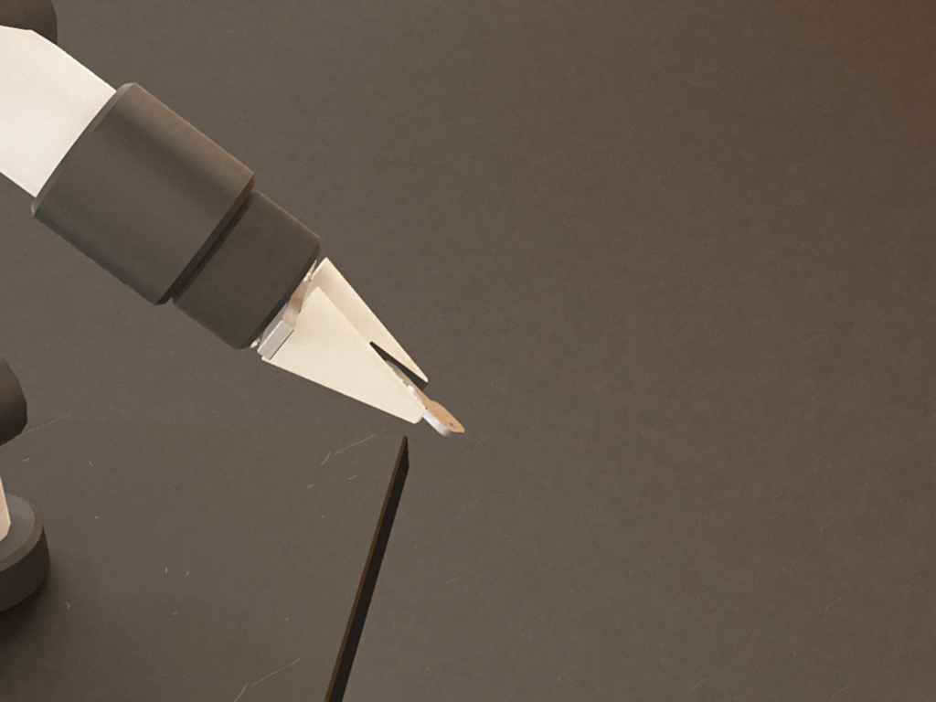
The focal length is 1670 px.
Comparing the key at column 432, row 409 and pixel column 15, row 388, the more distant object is pixel column 15, row 388.
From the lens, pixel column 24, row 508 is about 3 ft away.
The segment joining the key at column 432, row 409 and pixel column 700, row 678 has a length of 4 ft.
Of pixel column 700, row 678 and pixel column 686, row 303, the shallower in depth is pixel column 700, row 678.
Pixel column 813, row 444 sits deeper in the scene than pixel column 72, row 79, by 5 ft.
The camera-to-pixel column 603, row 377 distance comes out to 8 ft.
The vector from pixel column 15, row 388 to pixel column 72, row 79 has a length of 1 ft.
